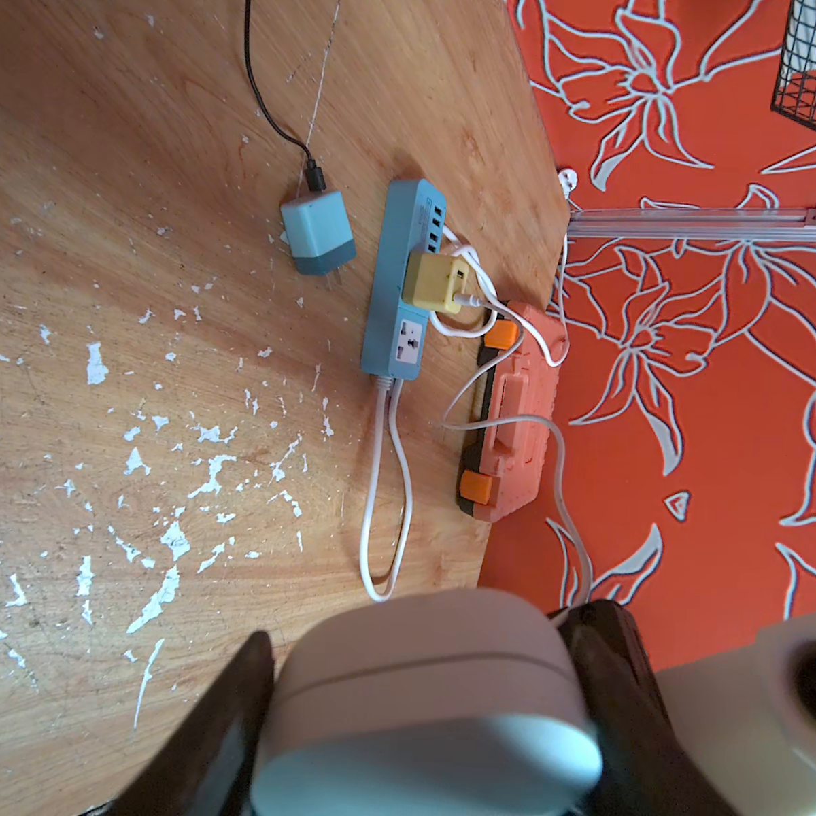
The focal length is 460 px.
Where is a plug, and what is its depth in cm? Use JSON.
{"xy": [436, 273], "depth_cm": 36.7}
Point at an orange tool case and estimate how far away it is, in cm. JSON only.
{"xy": [504, 451], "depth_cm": 59.8}
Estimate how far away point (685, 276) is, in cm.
80.2
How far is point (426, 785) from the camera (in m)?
0.07
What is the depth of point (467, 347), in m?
0.57
